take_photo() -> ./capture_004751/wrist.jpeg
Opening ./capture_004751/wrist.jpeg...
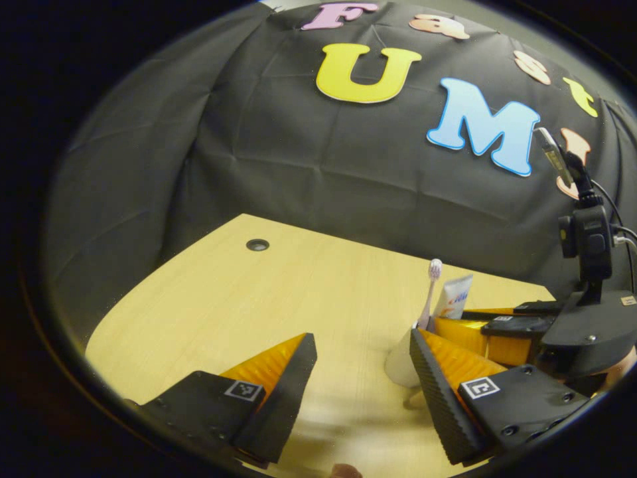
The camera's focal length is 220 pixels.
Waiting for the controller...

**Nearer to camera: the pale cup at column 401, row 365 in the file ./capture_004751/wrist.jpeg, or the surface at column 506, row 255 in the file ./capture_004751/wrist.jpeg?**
The pale cup at column 401, row 365 in the file ./capture_004751/wrist.jpeg is closer.

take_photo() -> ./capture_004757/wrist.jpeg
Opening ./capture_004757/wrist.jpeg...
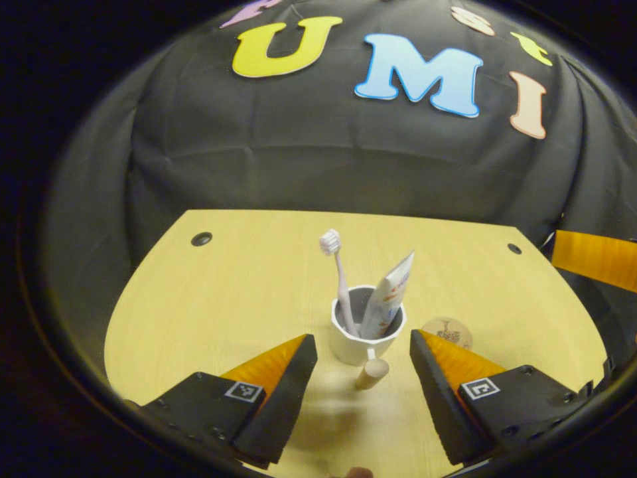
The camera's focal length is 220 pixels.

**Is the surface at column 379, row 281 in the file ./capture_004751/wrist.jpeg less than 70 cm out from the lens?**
Yes

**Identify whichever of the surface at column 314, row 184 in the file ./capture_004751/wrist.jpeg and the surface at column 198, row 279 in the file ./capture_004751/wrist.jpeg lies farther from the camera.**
The surface at column 314, row 184 in the file ./capture_004751/wrist.jpeg is the more distant one.

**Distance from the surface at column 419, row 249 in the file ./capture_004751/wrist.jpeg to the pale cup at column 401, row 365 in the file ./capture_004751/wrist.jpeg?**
Around 50.9 cm.

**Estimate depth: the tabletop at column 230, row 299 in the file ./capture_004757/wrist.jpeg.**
Depth: 34.2 cm.

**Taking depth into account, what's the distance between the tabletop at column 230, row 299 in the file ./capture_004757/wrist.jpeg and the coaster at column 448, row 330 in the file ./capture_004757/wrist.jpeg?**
Somewhere around 37.9 cm.

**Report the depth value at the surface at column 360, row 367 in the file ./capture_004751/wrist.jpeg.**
I'd say 25.0 cm.

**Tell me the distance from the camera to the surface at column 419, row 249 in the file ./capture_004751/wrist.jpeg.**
Maybe 64.5 cm.

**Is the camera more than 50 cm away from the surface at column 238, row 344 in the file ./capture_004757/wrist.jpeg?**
No

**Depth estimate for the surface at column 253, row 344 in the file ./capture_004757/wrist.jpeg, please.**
Somewhere near 26.7 cm.

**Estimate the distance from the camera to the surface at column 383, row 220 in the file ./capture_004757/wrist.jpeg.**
It's 57.4 cm away.

